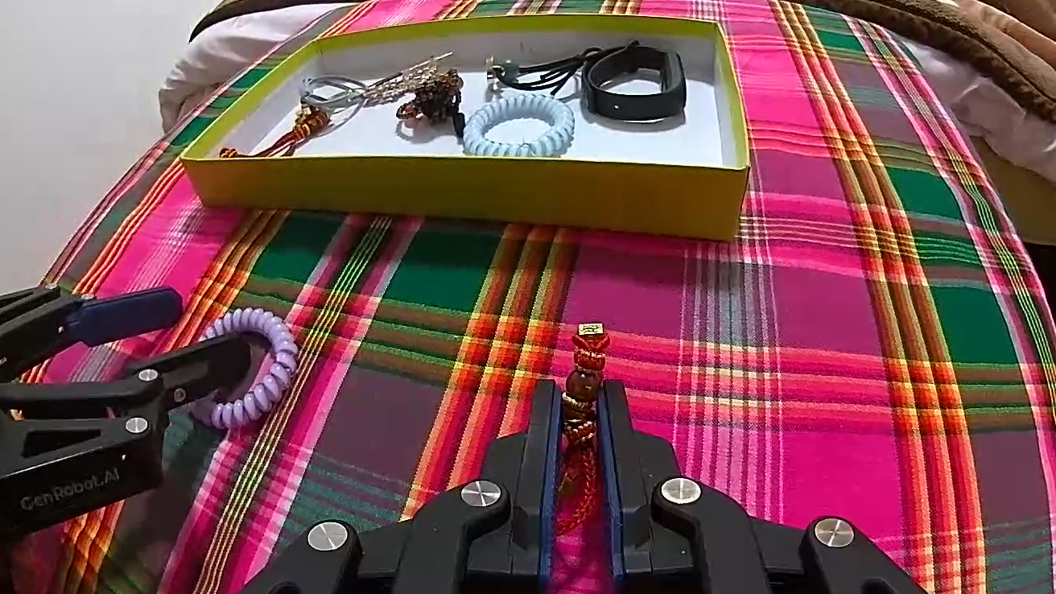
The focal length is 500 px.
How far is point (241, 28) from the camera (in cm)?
56.5
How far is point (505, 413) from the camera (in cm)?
14.0
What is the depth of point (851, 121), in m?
0.233
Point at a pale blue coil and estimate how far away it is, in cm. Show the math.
Pixel: (517, 107)
Edge pixels: (465, 124), (575, 124)
Apparent size = 575 - 465 = 110 px
Real size ≈ 5.2 cm
Distance from the camera = focal length * real size / apparent size = 500 * 5.2 / 110 = 23.6 cm
